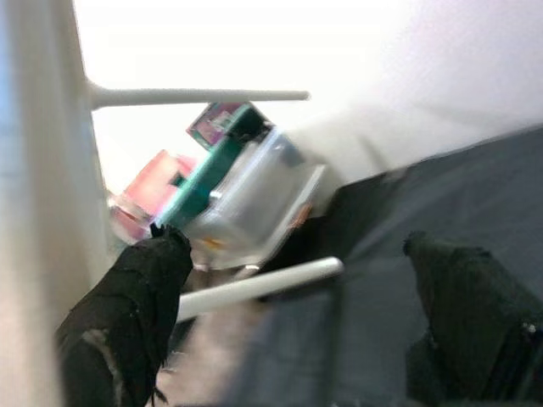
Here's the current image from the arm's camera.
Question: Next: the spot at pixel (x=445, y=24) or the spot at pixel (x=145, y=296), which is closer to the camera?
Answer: The spot at pixel (x=145, y=296).

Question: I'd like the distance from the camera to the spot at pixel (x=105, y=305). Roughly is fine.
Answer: 7 cm.

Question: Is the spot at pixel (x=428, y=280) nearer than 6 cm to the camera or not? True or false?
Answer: False.

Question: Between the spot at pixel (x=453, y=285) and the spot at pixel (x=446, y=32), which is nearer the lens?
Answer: The spot at pixel (x=453, y=285).

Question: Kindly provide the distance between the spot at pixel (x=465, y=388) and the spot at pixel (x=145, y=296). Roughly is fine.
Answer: 7 cm.

